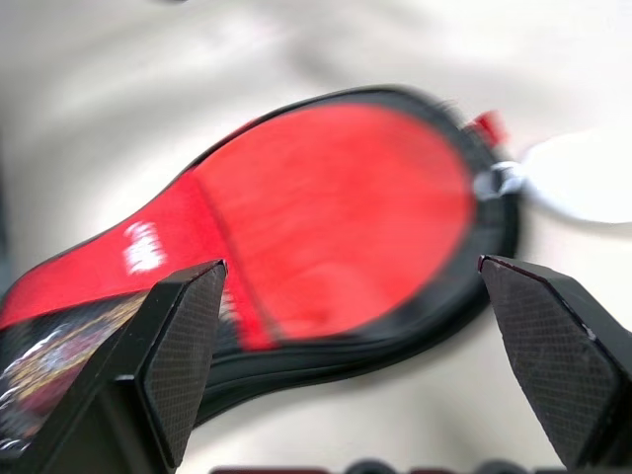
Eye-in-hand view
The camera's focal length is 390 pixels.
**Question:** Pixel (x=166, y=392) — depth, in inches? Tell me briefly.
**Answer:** Pixel (x=166, y=392) sits 2.6 inches from the camera.

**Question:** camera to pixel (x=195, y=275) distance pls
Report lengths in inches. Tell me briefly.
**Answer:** Relative to the camera, pixel (x=195, y=275) sits at a depth of 3.3 inches.

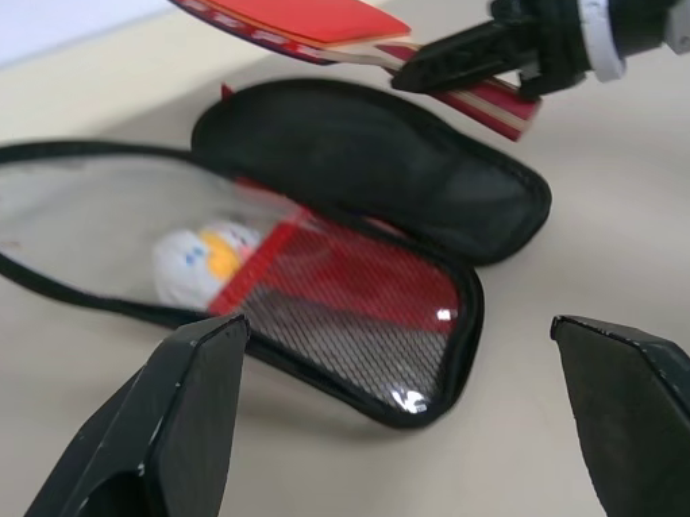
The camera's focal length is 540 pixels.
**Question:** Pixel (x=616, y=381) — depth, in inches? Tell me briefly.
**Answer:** Pixel (x=616, y=381) sits 3.1 inches from the camera.

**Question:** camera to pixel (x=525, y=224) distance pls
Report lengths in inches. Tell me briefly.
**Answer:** Relative to the camera, pixel (x=525, y=224) sits at a depth of 12.4 inches.

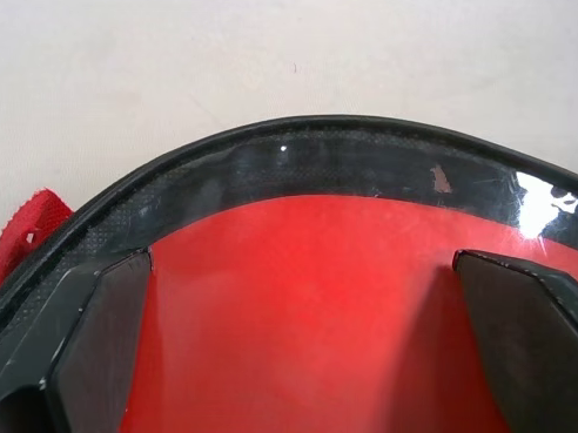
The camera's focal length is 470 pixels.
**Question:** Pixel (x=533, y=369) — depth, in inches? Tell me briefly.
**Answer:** Pixel (x=533, y=369) sits 3.0 inches from the camera.

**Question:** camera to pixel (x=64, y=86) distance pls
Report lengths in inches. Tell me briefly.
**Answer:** Relative to the camera, pixel (x=64, y=86) sits at a depth of 5.8 inches.

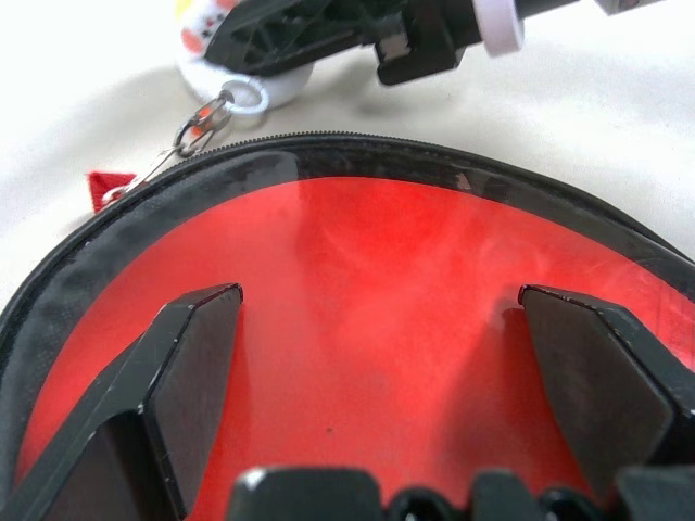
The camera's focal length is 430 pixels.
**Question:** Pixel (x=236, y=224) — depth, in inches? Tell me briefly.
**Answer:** Pixel (x=236, y=224) sits 4.7 inches from the camera.

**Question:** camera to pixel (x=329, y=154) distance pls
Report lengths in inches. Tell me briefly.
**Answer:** Relative to the camera, pixel (x=329, y=154) sits at a depth of 5.2 inches.

